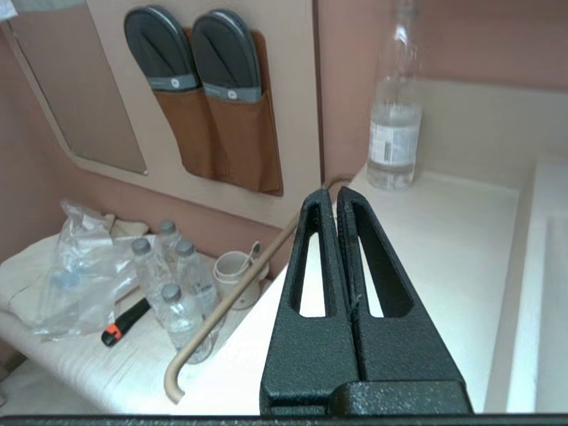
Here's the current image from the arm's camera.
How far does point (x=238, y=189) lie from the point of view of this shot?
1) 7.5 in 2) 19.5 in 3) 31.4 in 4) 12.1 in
3
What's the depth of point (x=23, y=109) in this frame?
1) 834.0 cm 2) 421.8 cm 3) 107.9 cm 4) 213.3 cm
3
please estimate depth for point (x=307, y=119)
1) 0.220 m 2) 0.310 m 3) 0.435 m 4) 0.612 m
4
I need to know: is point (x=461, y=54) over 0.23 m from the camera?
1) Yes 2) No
1
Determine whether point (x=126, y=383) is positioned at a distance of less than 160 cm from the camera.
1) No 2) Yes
2
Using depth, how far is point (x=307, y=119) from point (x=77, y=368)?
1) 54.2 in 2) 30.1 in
2
